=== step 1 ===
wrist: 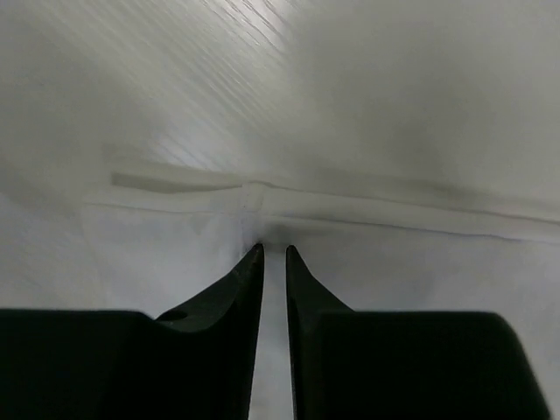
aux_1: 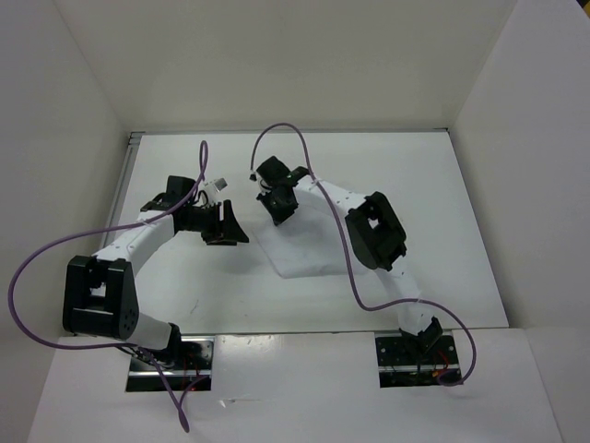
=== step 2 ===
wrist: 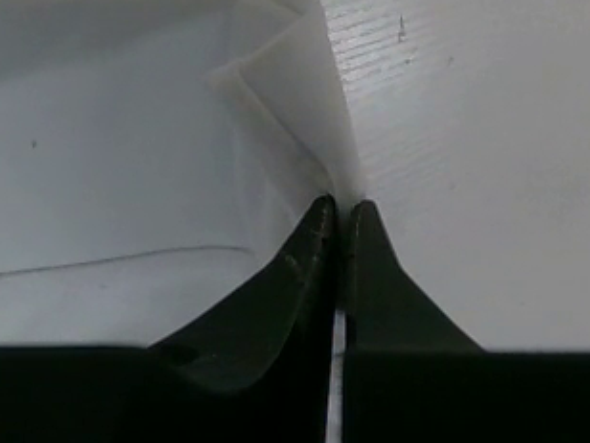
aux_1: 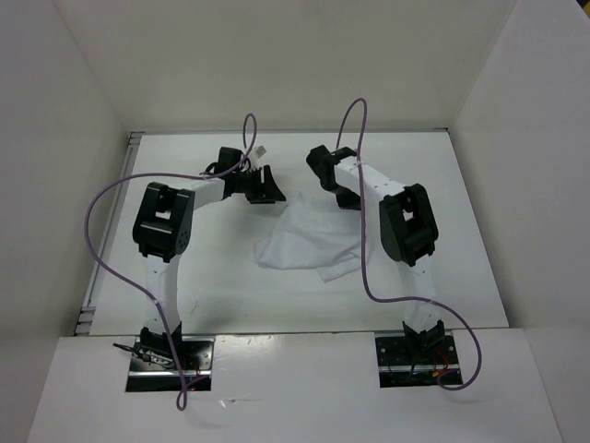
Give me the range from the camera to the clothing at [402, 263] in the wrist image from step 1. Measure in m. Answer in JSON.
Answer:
{"result_m": 0.153}
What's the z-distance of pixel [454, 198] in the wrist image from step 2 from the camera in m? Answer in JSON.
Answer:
{"result_m": 0.253}
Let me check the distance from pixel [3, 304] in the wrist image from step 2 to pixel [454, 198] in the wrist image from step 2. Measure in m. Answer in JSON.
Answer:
{"result_m": 0.141}
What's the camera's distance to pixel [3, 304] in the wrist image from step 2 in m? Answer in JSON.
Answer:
{"result_m": 0.196}
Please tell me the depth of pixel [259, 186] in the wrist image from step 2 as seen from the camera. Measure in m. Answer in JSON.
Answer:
{"result_m": 0.207}
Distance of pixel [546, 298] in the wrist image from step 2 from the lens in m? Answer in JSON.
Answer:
{"result_m": 0.309}
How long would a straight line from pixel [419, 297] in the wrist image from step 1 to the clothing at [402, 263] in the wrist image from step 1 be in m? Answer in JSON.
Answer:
{"result_m": 0.021}
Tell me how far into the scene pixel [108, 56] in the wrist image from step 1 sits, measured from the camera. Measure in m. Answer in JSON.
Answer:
{"result_m": 0.125}
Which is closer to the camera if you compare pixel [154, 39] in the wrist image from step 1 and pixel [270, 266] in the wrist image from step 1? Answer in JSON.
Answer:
{"result": "pixel [154, 39] in the wrist image from step 1"}
